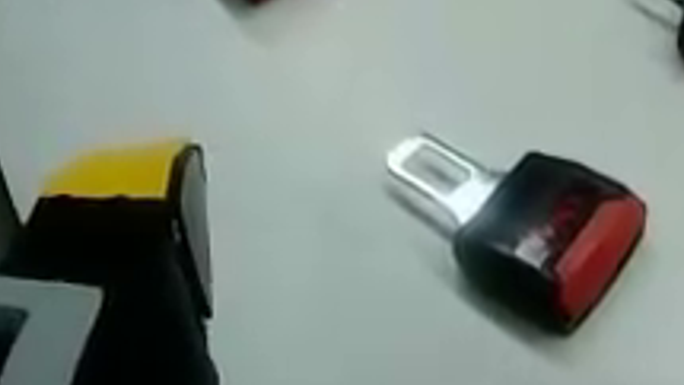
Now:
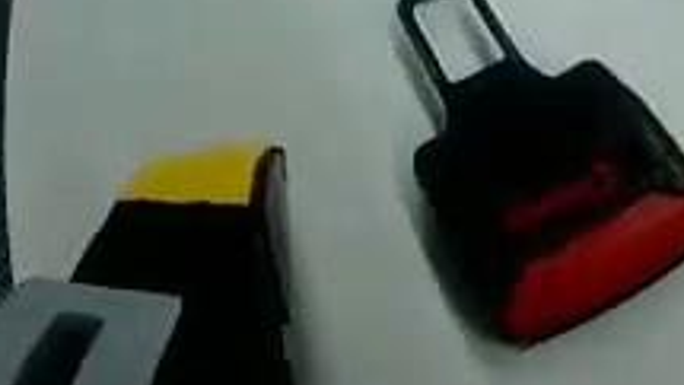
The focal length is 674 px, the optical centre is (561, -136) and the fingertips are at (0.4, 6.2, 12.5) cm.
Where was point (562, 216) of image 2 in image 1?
[560, 233]
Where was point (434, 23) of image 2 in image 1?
[412, 169]
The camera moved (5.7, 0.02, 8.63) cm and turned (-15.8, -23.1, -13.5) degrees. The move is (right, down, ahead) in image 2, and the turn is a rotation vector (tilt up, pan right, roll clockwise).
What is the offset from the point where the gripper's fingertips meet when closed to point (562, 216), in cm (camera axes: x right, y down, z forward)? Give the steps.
Match in image 1: (560, 233)
Lens distortion: too large to triangulate
Depth ≈ 11.3 cm
Right of the camera ≈ 0.0 cm
Down from the camera ≈ 6.5 cm
Offset = (right, down, depth) − fingertips = (0.0, 6.5, 11.3) − (0.4, 6.2, 12.5) = (-0.4, 0.3, -1.2) cm
Between the fingers? yes
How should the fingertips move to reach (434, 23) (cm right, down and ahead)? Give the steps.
Match in image 1: (412, 169)
Lens distortion: too large to triangulate
Depth ≈ 17.5 cm
Right of the camera ≈ -3.4 cm
Down from the camera ≈ 4.3 cm
Offset = (right, down, depth) − fingertips = (-3.4, 4.3, 17.5) − (0.4, 6.2, 12.5) = (-3.8, -1.9, 5.0) cm
Between the fingers? no
